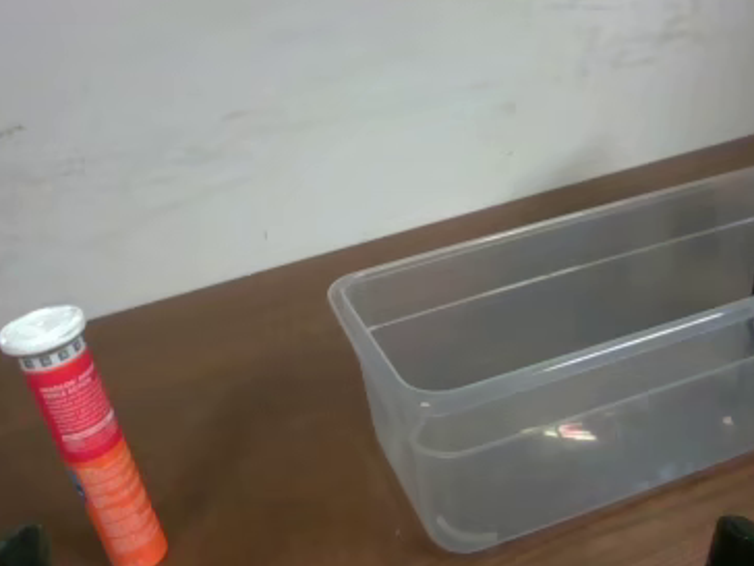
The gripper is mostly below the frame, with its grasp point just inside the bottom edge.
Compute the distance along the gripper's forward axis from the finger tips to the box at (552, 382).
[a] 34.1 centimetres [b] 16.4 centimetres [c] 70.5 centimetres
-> b
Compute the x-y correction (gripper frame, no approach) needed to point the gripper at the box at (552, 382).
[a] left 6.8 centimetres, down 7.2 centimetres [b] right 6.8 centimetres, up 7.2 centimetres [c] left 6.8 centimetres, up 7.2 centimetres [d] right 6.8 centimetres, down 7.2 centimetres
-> d
